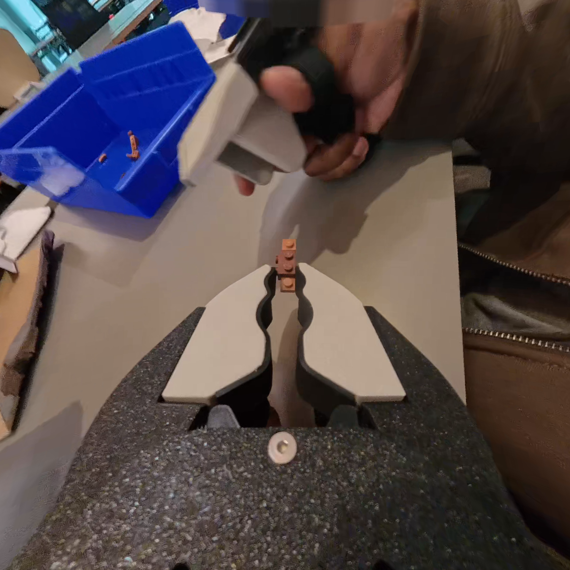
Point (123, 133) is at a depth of 45.8 cm.
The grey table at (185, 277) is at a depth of 22.7 cm.
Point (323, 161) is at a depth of 18.1 cm.
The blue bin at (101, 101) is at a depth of 42.0 cm.
